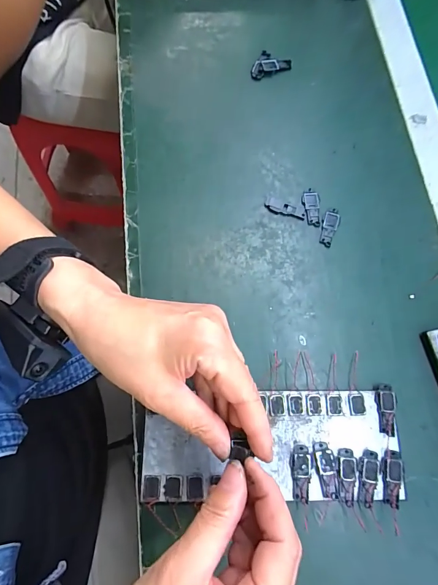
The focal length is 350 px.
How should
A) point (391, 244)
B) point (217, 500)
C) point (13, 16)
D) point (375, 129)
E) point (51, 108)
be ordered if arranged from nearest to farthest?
point (217, 500), point (391, 244), point (375, 129), point (13, 16), point (51, 108)

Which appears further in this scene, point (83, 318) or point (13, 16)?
point (13, 16)

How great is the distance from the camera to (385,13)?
16.76 inches

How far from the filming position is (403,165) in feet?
1.233

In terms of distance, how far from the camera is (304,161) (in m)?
0.363

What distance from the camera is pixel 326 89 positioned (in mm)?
397

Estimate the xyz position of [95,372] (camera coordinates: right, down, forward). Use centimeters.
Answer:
(-14.8, 9.6, 42.0)

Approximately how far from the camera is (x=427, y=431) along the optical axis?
28.9 centimetres

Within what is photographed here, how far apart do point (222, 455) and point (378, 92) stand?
0.411 meters

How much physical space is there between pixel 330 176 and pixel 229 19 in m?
0.233

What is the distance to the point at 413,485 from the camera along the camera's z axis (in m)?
0.276

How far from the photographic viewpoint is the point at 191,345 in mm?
192

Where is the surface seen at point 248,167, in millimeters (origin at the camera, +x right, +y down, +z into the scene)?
(29, -127, 363)

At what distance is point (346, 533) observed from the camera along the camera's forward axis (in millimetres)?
264

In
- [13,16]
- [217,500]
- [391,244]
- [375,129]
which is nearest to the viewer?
[217,500]

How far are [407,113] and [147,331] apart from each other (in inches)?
14.78

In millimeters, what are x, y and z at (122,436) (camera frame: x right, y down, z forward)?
(-121, 181, 440)

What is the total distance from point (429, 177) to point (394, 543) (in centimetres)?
33.5

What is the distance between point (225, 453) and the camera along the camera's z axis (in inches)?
8.46

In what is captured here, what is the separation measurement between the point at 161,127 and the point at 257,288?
20.3cm

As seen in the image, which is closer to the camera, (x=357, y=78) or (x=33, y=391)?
(x=33, y=391)

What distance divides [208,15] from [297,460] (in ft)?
1.576

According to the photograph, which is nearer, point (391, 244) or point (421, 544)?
point (421, 544)
